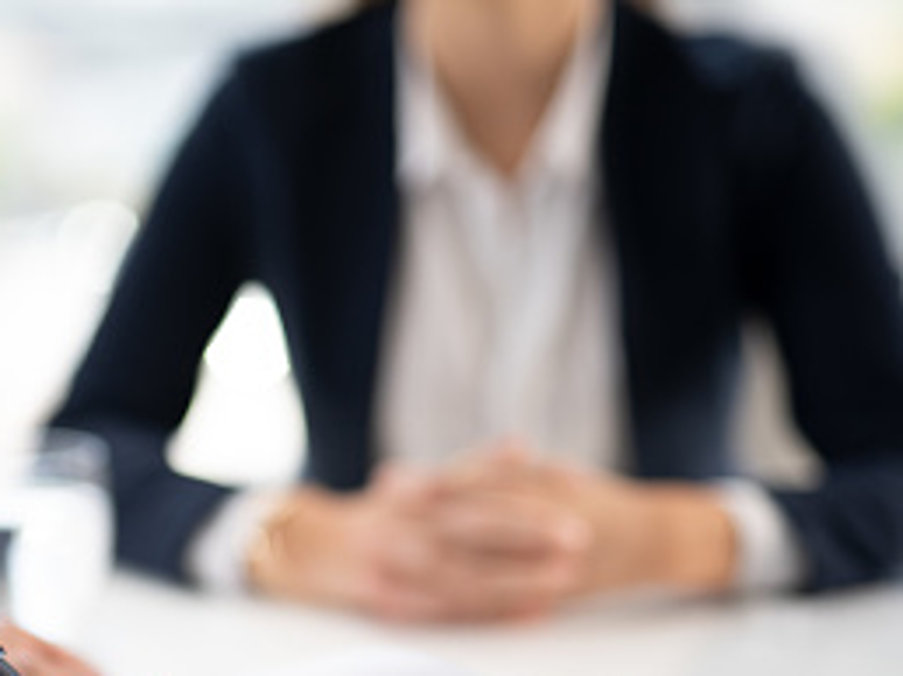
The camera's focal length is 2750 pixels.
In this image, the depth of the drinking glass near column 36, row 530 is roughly 1.30 m.
